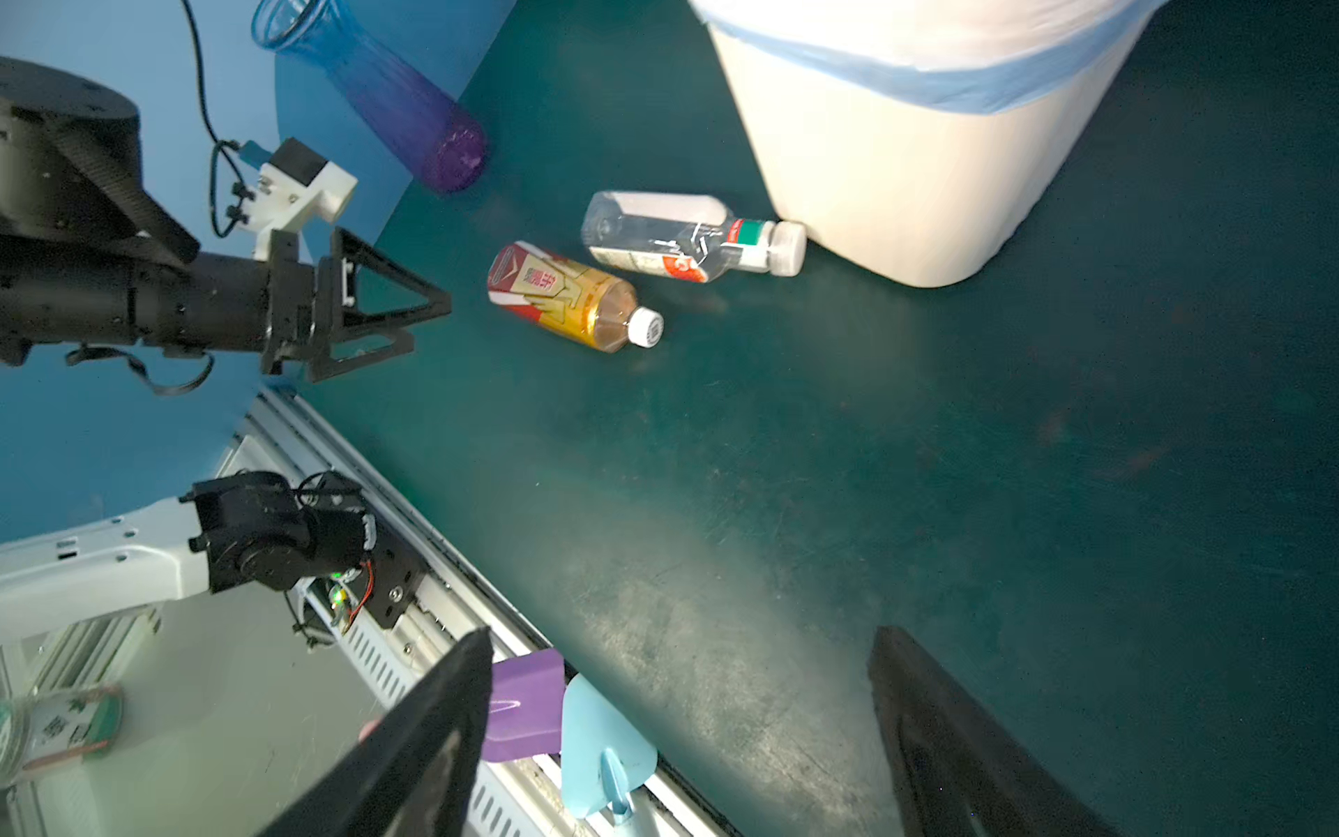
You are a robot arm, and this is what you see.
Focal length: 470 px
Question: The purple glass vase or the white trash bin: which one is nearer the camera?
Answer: The white trash bin.

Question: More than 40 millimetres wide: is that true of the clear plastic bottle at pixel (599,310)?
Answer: Yep.

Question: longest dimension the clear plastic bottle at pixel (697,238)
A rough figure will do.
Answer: About 209 millimetres.

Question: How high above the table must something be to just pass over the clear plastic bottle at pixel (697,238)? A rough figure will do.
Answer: About 53 millimetres.

